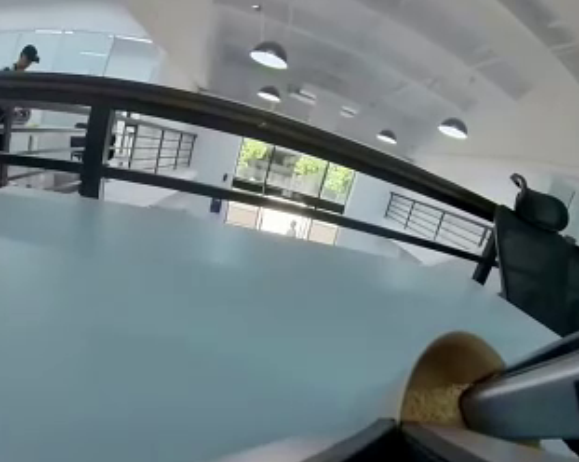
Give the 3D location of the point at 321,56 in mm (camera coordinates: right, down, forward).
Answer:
(399, -3291, 5149)

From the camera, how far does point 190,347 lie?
0.231m

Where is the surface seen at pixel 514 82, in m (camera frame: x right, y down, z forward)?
(3.341, -2.658, 3.456)

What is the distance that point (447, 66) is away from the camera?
4000 mm

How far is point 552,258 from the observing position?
695 millimetres

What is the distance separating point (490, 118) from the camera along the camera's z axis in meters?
4.250

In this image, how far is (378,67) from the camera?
4.842 metres

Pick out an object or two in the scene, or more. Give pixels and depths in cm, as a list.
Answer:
- black chair [557, 272]: 68.7 cm

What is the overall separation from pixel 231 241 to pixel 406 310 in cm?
32.4

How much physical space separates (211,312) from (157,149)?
5716 mm

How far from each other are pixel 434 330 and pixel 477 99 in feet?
18.797

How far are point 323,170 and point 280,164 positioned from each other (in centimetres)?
97.6

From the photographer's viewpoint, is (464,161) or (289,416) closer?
(289,416)

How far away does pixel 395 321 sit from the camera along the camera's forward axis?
1.129 feet

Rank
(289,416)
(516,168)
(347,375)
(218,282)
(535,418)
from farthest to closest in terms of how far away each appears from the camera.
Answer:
(516,168) → (218,282) → (347,375) → (289,416) → (535,418)

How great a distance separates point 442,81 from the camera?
4376 mm

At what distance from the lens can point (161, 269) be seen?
1.182 ft

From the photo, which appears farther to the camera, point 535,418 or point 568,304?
point 568,304
